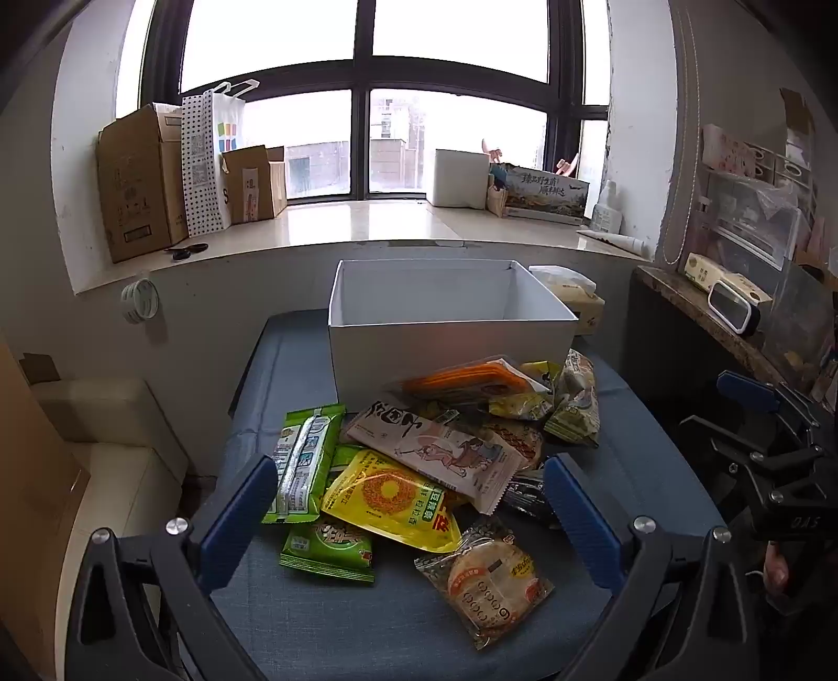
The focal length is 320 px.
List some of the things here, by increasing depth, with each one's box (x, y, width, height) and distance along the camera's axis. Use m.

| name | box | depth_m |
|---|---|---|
| round cracker packet | [415, 516, 138, 134] | 0.197 |
| green snack packet | [279, 514, 95, 69] | 0.230 |
| yellow snack packet | [322, 449, 139, 104] | 0.267 |
| pink snack packet | [346, 401, 179, 114] | 0.267 |
| orange snack packet | [400, 358, 149, 47] | 0.275 |
| green snack packet | [262, 404, 83, 119] | 0.290 |
| green snack packet | [544, 348, 56, 99] | 0.322 |
| yellow snack packet | [489, 361, 74, 60] | 0.325 |
| white paper bag | [181, 80, 78, 157] | 0.501 |
| white box | [329, 259, 248, 152] | 0.534 |
| brown cardboard box | [222, 145, 66, 79] | 0.663 |
| clear plastic bottle | [591, 180, 31, 54] | 0.738 |
| white box | [427, 149, 63, 61] | 0.818 |

